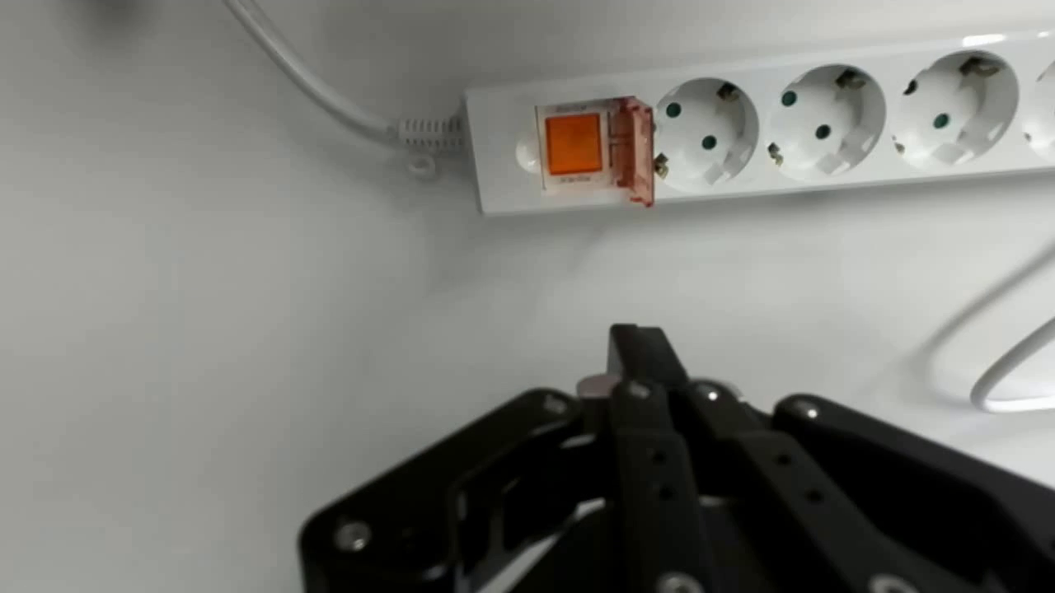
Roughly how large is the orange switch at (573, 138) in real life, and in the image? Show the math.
Real size ≈ 2.2 cm
Edge pixels: (572, 115), (576, 173)
Size in the image = √((576 - 572)² + (173 - 115)²) = 58 px
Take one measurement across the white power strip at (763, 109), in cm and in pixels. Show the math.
Real size ≈ 4.8 cm
Edge pixels: (759, 60), (771, 193)
Size in the image = √((771 - 759)² + (193 - 60)²) = 134 px
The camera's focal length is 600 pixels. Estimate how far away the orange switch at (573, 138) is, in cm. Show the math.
Depth = focal length · real size / size in the image = 600 · 2.2 / 58 = 22.8 cm
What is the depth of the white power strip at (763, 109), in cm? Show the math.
Depth = focal length · real size / size in the image = 600 · 4.8 / 134 = 21.5 cm
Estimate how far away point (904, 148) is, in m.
0.224
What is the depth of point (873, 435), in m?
0.112
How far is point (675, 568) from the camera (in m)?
0.072
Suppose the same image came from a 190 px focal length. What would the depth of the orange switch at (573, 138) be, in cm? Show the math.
Depth = focal length · real size / size in the image = 190 · 2.2 / 58 = 7.2 cm
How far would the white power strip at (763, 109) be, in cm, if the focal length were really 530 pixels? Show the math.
Depth = focal length · real size / size in the image = 530 · 4.8 / 134 = 19.0 cm
